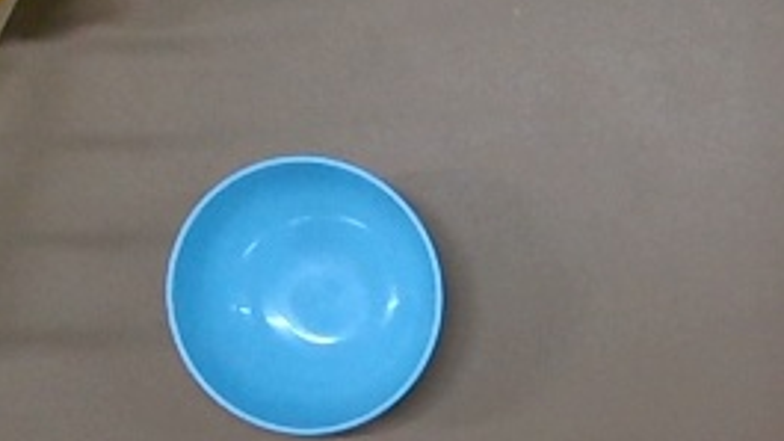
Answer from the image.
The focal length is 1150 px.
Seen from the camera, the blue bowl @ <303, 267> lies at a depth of 59.2 centimetres.
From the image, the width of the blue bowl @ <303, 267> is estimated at 13.7 centimetres.
